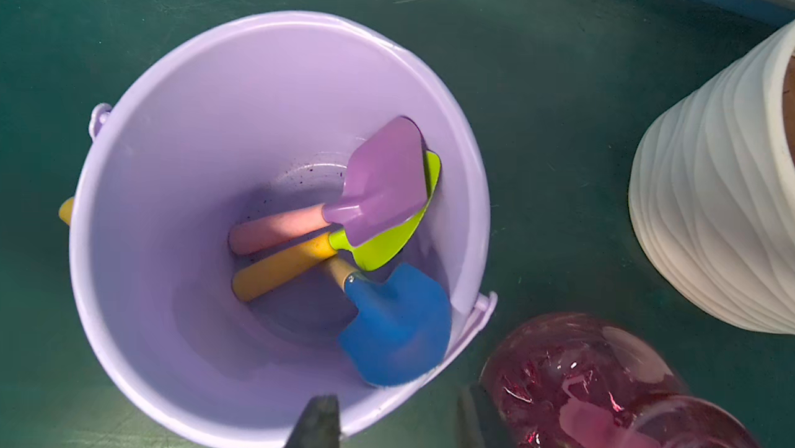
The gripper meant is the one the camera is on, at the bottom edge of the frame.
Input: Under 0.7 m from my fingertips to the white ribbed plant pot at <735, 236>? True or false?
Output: true
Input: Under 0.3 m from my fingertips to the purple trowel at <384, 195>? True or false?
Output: true
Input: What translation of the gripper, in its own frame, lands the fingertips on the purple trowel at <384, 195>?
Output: 0.002 m to the right / 0.041 m down / 0.181 m forward
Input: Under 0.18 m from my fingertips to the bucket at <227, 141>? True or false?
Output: false
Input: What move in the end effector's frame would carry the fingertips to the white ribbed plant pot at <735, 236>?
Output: 0.227 m to the right / 0.060 m down / 0.165 m forward
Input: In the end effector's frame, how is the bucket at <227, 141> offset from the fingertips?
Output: 0.113 m to the left / 0.021 m down / 0.220 m forward
